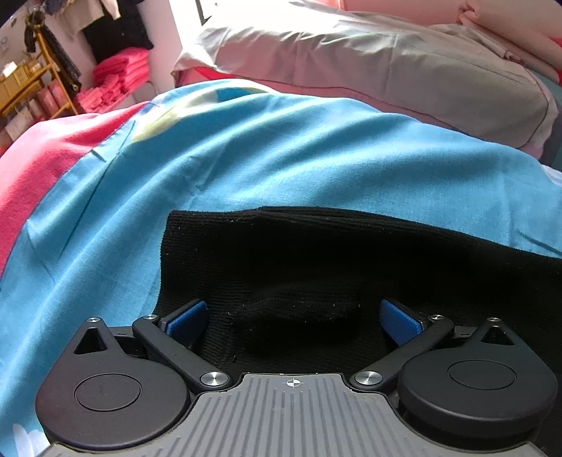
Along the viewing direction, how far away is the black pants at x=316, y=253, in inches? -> 5.8 in or so.
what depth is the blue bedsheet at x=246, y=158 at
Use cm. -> Estimated at 21.2 cm.
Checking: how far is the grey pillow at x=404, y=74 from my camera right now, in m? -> The grey pillow at x=404, y=74 sits about 0.483 m away.
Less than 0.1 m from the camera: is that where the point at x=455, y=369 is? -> Yes
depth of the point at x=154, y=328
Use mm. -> That's 87 mm.
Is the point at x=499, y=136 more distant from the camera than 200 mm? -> Yes
